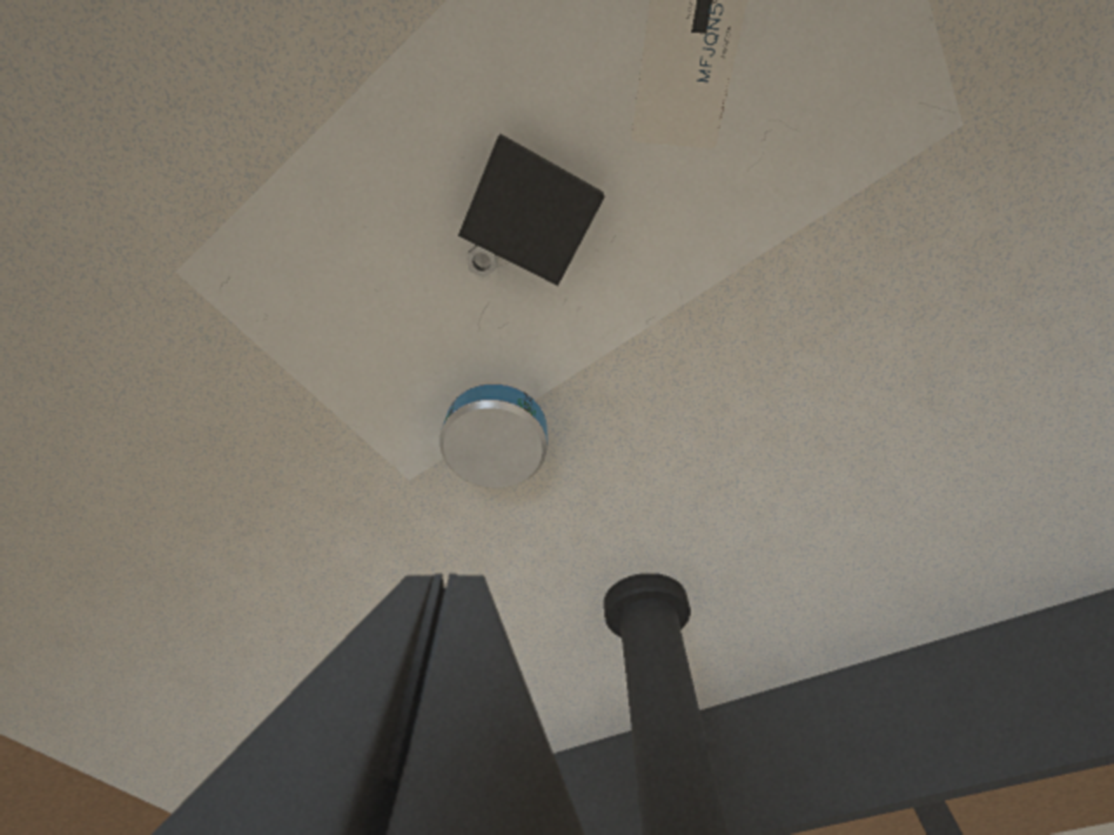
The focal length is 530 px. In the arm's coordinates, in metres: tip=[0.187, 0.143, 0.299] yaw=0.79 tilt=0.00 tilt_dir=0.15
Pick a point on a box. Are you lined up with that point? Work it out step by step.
Box: at (530, 211)
Going straight down, the gripper lands at: (526, 219)
Error right in the image ≈ 0.002 m
Error up in the image ≈ 0.005 m
Image right, in the arm's axes = (cos(yaw), sin(yaw)) = (cos(0.79), sin(0.79)) = (0.704, 0.710)
Image up, in the arm's axes = (-sin(yaw), cos(yaw)) = (-0.710, 0.704)
Move = error right × image right + error up × image up = 0.002 × (0.704, 0.710) + 0.005 × (-0.710, 0.704) = (-0.002, 0.005) m
Goal = tip + move = (0.187, 0.143) + (-0.002, 0.005) = (0.185, 0.148) m
Distance to move = √((-0.002)² + 0.005²) = 0.005 m
Lined up (within 0.02 m)? 0.005 < 0.02, so yes
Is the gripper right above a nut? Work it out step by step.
Nut: at (479, 268)
Going straight down, the gripper lands at: (526, 219)
Error right in the image ≈ -0.036 m
Error up in the image ≈ -0.035 m
Image right, in the arm's axes = (cos(yaw), sin(yaw)) = (cos(0.79), sin(0.79)) = (0.704, 0.710)
Image up, in the arm's axes = (-sin(yaw), cos(yaw)) = (-0.710, 0.704)
Move = error right × image right + error up × image up = -0.036 × (0.704, 0.710) + (-0.035) × (-0.710, 0.704) = (0.000, -0.050) m
Goal = tip + move = (0.187, 0.143) + (0.000, -0.050) = (0.187, 0.093) m
Distance to move = √(0.000² + (-0.050)²) = 0.050 m
Lined up (within 0.02 m)? 0.050 ≥ 0.02, so no
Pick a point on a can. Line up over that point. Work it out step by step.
Can: at (495, 435)
Going straight down, the gripper lands at: (526, 219)
Error right in the image ≈ -0.030 m
Error up in the image ≈ -0.155 m
Image right, in the arm's axes = (cos(yaw), sin(yaw)) = (cos(0.79), sin(0.79)) = (0.704, 0.710)
Image up, in the arm's axes = (-sin(yaw), cos(yaw)) = (-0.710, 0.704)
Move = error right × image right + error up × image up = -0.030 × (0.704, 0.710) + (-0.155) × (-0.710, 0.704) = (0.089, -0.130) m
Goal = tip + move = (0.187, 0.143) + (0.089, -0.130) = (0.276, 0.013) m
Distance to move = √(0.089² + (-0.130)²) = 0.158 m
Already lined up (within 0.02 m)? 0.158 ≥ 0.02, so no
